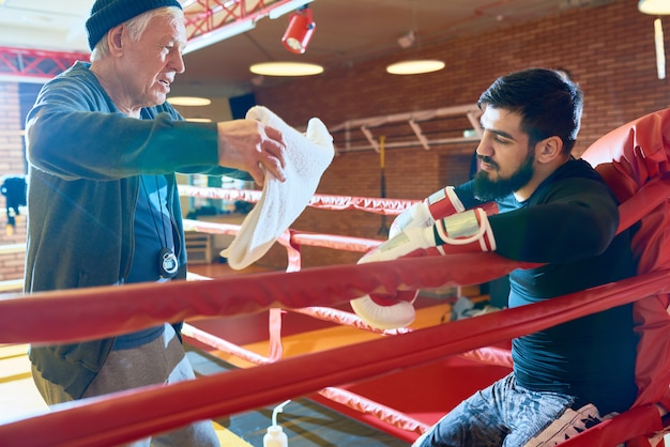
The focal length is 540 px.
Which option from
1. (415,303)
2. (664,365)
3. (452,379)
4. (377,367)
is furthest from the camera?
(415,303)

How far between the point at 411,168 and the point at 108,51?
7.06 m

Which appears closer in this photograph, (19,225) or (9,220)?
(9,220)

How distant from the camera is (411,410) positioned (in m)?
3.11

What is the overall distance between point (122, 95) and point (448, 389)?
2.95 meters

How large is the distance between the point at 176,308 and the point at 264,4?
4.43 meters

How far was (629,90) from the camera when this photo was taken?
5.57 meters

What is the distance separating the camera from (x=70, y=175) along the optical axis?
87 cm

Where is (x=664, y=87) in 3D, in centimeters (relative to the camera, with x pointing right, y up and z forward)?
(325, 135, 530)

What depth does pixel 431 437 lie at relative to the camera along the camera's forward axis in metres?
1.36

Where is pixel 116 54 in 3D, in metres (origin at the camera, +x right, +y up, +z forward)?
(-0.44, 0.34, 1.09)

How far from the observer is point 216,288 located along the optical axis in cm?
64

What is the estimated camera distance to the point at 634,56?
5496 mm

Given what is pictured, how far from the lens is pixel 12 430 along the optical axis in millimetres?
512

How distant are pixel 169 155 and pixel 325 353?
355mm

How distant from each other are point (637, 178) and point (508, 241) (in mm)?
495

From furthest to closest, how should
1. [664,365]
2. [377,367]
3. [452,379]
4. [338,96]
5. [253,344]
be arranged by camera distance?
1. [338,96]
2. [253,344]
3. [452,379]
4. [664,365]
5. [377,367]

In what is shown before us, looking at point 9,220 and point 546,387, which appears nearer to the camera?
point 546,387

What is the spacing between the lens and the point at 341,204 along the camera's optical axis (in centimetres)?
236

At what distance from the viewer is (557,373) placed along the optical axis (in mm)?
1180

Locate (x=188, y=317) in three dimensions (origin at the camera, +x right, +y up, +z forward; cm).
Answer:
(-17, -11, 63)

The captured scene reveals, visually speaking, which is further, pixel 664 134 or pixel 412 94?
pixel 412 94

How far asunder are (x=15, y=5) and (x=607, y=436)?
22.3 feet
